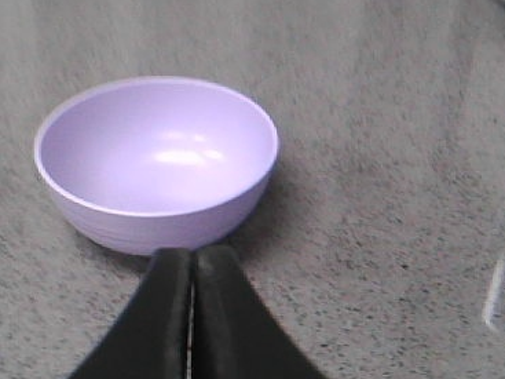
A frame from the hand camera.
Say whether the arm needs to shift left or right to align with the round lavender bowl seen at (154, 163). Left.
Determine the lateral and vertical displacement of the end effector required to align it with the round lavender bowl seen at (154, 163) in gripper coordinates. Left: 2.2 cm / down: 10.4 cm.
